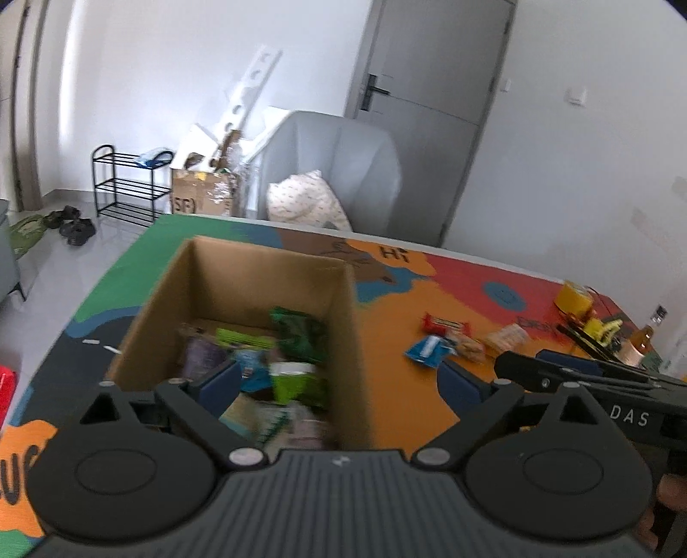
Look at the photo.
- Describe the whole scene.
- A table with a colorful painted-style surface holds an open box of assorted packets, with a few more packets lying beside it. Black gripper parts fill the foreground, and behind the table there are a grey chair, a closed door and pale walls.
- camera to the red bar at x=445, y=324 longer than camera to point x=441, y=162?
- No.
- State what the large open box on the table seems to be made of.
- It seems to be made of brown cardboard.
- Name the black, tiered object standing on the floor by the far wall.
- A small shoe rack
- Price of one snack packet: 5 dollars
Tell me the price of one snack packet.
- 5 dollars
